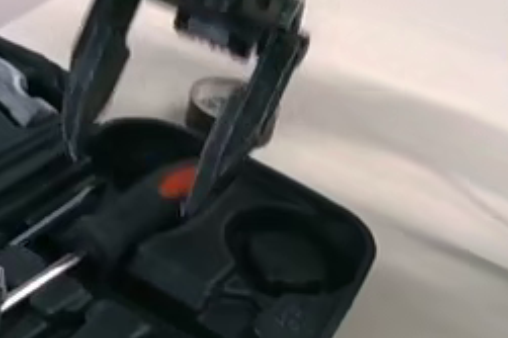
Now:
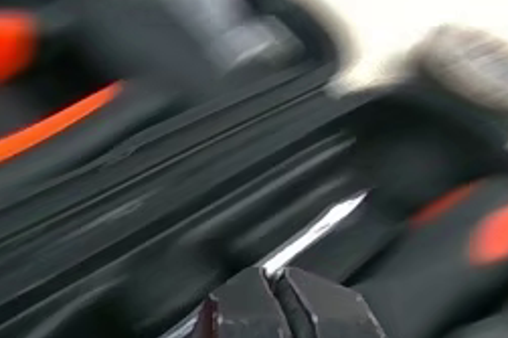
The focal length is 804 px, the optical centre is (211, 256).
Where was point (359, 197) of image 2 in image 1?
[90, 182]
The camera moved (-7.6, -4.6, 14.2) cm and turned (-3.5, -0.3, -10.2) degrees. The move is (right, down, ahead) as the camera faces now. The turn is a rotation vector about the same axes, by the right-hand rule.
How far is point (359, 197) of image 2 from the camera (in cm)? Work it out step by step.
Same point in image 1: (90, 182)
Lens distortion: small
With the camera's turn undone = (90, 182) rotated by (3.5, 0.3, 10.2) degrees = (113, 112)
Parallax in x = 113 − 359 = -246 px
Pixels from centre = 113 − 211 = -98 px
Depth = (focal length × move right − pixels from centre × move ahead) ÷ parallax = (804 × (-7.6) − (-98) × 14.2) ÷ (-246) = (-6110.4 − (-1391.6)) ÷ (-246) = -4718.8 ÷ (-246) = 19.2 cm
